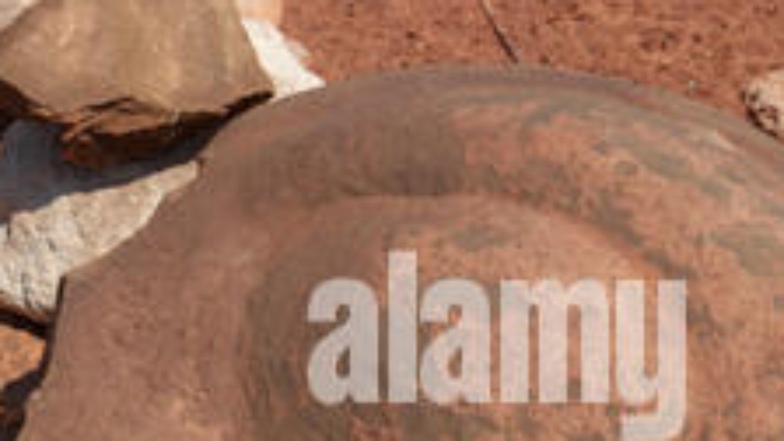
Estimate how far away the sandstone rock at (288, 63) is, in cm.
259.3
